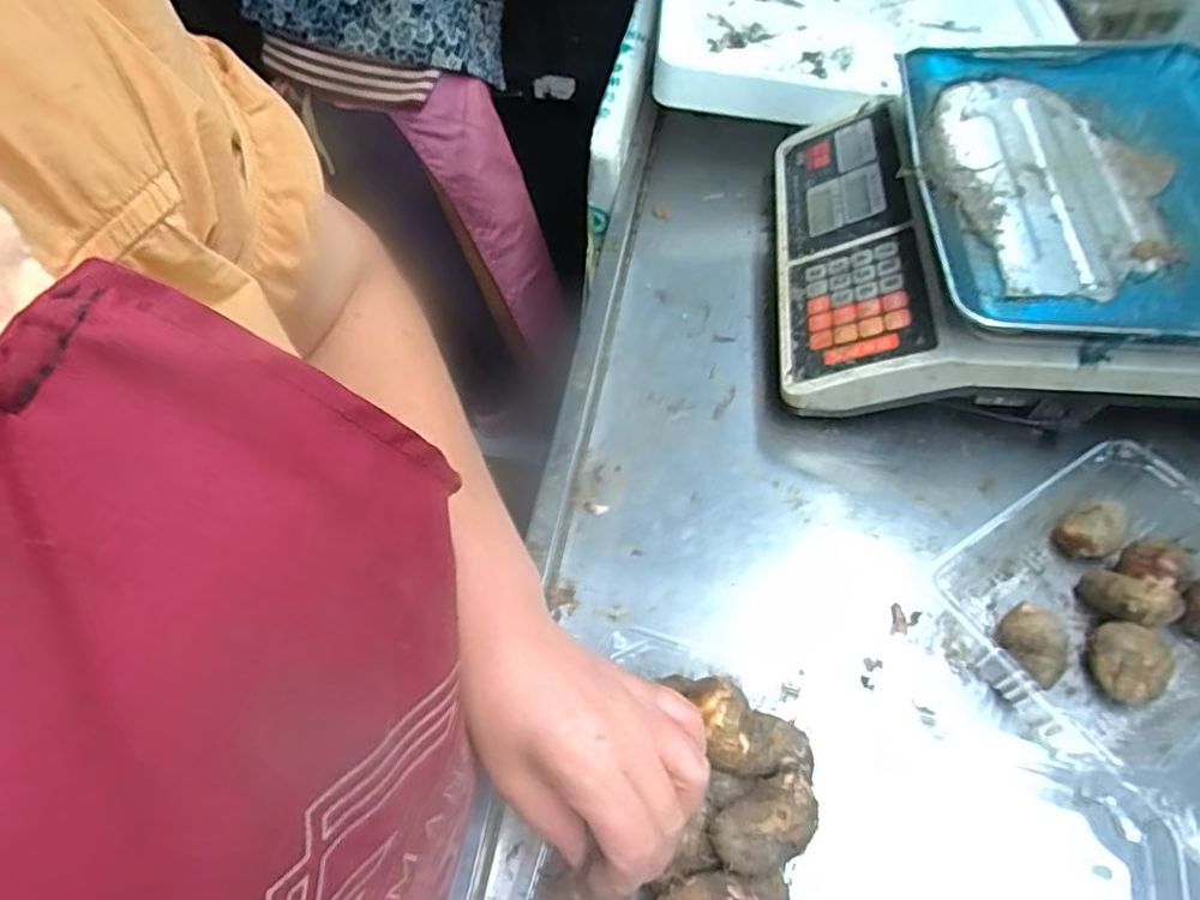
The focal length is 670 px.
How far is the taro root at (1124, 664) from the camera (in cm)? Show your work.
Endpoints: (1085, 662), (1174, 662)
Physical size ≈ 5.0 cm
Size in pixels = 1174 - 1085 = 89 px
Depth = focal length × physical size / size in pixels = 670 × 5.0 / 89 = 37.6 cm
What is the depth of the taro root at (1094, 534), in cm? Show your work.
Endpoints: (1050, 533), (1128, 533)
Physical size ≈ 4.8 cm
Size in pixels = 1128 - 1050 = 78 px
Depth = focal length × physical size / size in pixels = 670 × 4.8 / 78 = 41.2 cm
